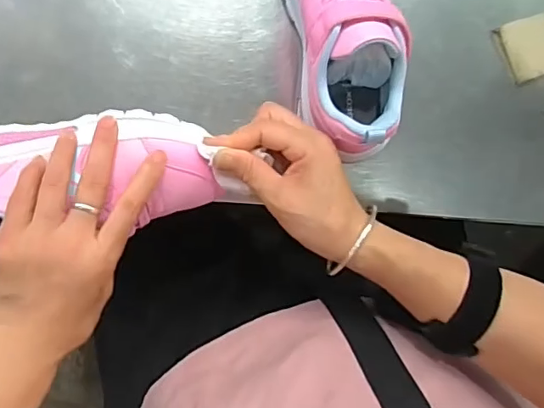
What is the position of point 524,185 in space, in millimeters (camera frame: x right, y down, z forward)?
(230, -23, 507)

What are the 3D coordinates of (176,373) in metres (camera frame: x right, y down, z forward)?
(-0.082, 0.136, 0.437)

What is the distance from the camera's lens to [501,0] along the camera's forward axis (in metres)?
0.471

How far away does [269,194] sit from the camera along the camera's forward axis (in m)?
0.357

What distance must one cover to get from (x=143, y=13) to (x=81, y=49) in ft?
0.208

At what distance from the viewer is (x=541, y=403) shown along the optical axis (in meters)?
0.393

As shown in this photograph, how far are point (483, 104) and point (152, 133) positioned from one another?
0.315 meters

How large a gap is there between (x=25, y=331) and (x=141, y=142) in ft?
0.469

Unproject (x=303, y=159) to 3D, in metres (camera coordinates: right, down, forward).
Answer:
(0.020, -0.033, 0.360)

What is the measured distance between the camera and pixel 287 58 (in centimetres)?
44.8

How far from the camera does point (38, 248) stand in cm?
31.1

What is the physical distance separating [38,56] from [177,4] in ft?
0.439

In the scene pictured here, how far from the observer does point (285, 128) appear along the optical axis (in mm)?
362

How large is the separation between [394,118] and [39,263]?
25.9cm

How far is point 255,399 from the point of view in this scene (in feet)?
1.265

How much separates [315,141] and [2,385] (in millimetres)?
253

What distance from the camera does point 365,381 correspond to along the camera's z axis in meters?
0.387

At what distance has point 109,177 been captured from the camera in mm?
342
